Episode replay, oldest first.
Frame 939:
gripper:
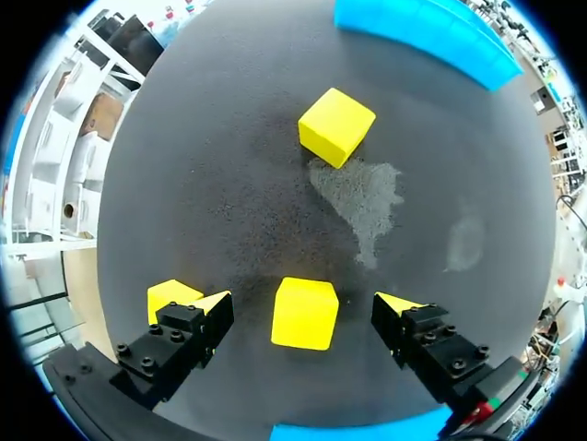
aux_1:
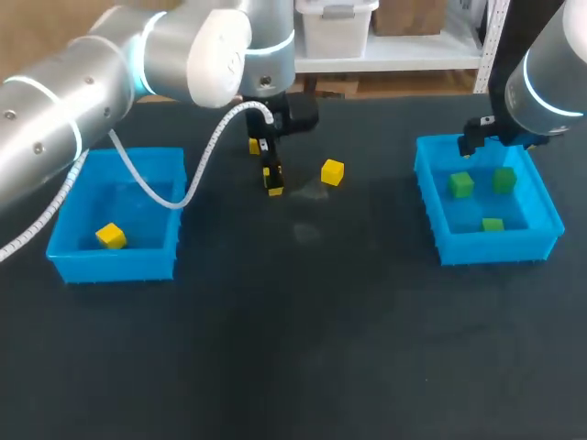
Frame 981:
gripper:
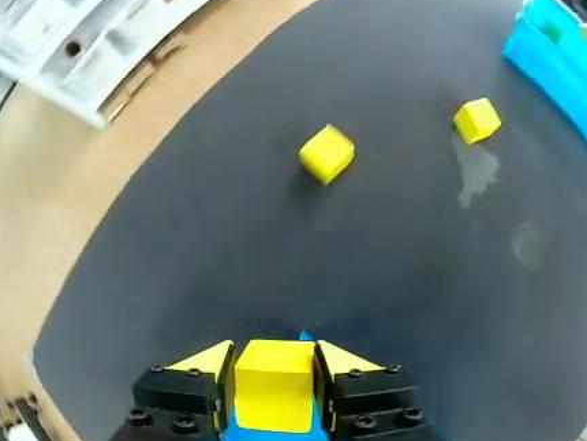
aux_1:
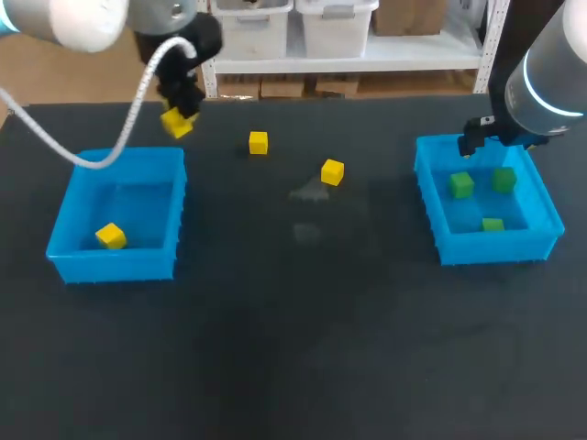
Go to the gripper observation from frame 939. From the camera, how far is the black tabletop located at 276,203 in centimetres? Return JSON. {"estimate_cm": 11.7}
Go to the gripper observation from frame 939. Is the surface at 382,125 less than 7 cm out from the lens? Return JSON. {"estimate": false}
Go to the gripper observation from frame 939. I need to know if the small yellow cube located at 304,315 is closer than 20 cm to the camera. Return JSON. {"estimate": true}
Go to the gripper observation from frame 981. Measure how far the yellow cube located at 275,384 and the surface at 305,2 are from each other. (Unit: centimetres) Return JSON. {"estimate_cm": 157.3}
